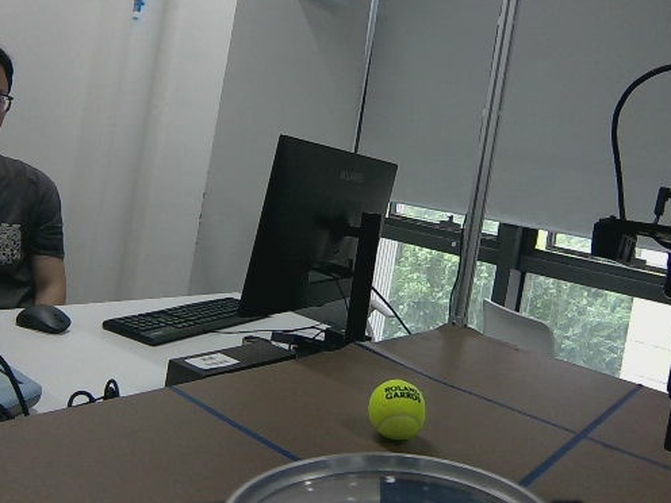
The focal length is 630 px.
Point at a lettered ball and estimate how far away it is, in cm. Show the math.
Pixel: (395, 404)
Opposite edges: (368, 409), (425, 409)
Apparent size = 425 - 368 = 57 px
Actual size: about 6.6 cm
Depth = focal length * actual size / apparent size = 630 * 6.6 / 57 = 72.9 cm
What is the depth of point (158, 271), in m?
2.534
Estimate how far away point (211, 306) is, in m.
1.557
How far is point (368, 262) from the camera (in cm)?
124.5
